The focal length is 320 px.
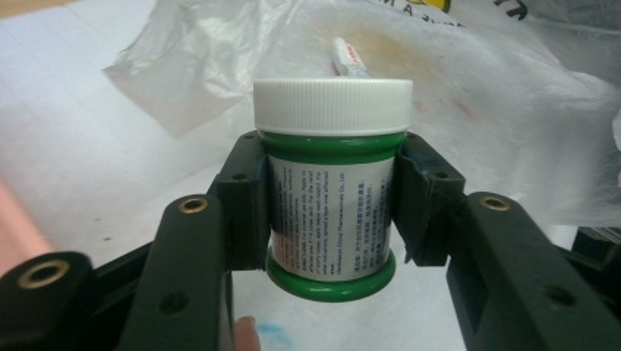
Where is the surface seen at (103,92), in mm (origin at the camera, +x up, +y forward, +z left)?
(67, 254, 167)

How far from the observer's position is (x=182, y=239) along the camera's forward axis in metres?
0.066

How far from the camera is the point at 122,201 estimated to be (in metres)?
0.199

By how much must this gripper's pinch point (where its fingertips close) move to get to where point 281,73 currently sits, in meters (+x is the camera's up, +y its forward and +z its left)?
(0.090, 0.188, 0.032)

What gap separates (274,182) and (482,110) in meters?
0.278

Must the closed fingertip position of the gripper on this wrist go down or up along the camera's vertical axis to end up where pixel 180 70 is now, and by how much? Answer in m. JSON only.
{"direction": "up", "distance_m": 0.088}

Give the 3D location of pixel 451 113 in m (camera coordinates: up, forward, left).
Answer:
(0.058, 0.294, -0.131)

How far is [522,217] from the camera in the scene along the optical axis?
0.233ft

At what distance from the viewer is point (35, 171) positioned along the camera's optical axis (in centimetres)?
20.3

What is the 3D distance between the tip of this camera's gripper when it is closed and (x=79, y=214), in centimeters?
16.7

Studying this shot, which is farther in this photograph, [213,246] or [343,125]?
[343,125]

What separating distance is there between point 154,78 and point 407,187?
258 millimetres

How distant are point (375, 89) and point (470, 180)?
0.198 meters

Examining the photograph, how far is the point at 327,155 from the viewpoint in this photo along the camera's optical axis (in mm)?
86

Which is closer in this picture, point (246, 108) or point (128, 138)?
point (128, 138)

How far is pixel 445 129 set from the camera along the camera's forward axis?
27.9 cm

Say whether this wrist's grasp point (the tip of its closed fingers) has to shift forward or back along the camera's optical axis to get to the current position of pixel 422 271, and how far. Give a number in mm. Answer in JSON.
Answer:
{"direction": "forward", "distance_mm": 88}

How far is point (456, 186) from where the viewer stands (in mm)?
77

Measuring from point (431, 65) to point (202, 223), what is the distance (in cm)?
33.5

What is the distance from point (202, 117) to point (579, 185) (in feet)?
1.017

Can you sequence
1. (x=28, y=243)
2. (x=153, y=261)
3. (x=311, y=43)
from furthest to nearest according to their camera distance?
(x=311, y=43) → (x=28, y=243) → (x=153, y=261)

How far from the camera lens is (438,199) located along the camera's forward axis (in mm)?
77

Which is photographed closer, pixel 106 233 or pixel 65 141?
pixel 106 233

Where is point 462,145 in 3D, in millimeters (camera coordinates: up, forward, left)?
(26, 270, -129)

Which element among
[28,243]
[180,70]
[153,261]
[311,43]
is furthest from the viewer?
[311,43]

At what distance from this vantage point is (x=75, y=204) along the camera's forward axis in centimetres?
19.3
